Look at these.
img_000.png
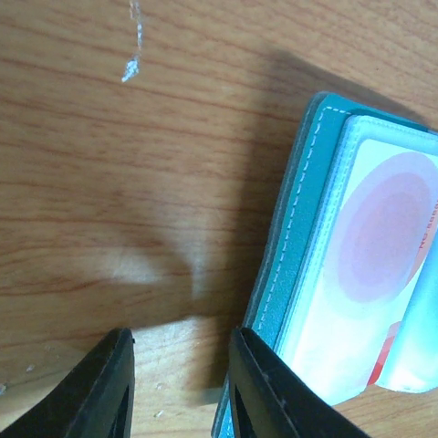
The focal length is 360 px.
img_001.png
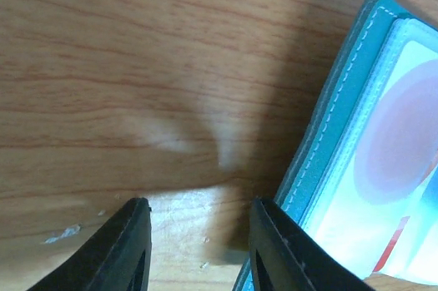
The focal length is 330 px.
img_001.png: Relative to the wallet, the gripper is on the left.
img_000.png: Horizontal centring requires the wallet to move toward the left.
